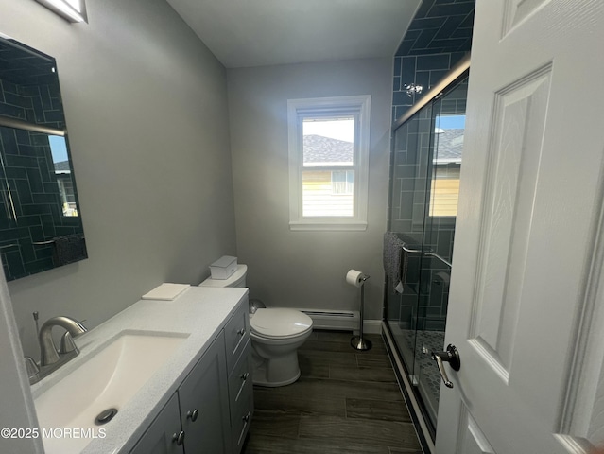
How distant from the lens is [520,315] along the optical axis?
493 millimetres

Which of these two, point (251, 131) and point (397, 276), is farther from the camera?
point (251, 131)

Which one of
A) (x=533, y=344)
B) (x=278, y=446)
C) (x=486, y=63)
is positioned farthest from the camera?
(x=278, y=446)

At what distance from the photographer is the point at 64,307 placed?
93 centimetres

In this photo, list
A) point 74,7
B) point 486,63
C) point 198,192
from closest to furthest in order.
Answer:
point 486,63 < point 74,7 < point 198,192

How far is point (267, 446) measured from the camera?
1451 mm

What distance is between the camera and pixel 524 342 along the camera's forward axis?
48cm

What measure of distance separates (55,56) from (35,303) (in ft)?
2.84

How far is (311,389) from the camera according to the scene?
6.02ft

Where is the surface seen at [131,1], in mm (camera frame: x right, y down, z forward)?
(-833, -1104, 1232)

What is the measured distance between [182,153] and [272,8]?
3.47ft

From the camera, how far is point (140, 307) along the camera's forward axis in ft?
4.03

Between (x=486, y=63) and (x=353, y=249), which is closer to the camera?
(x=486, y=63)

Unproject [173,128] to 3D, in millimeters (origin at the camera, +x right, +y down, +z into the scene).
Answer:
(-789, -606, 1544)

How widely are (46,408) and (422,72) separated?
273 centimetres

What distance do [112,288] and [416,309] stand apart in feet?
6.21

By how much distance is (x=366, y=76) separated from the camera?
2.14 meters

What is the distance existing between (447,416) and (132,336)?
1.20 m

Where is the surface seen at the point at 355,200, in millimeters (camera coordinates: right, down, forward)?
(508, -254, 2366)

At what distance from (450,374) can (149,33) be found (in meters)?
2.04

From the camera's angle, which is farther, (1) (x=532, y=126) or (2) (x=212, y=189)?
(2) (x=212, y=189)

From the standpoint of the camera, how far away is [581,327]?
1.22 feet

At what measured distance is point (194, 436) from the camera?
879 mm
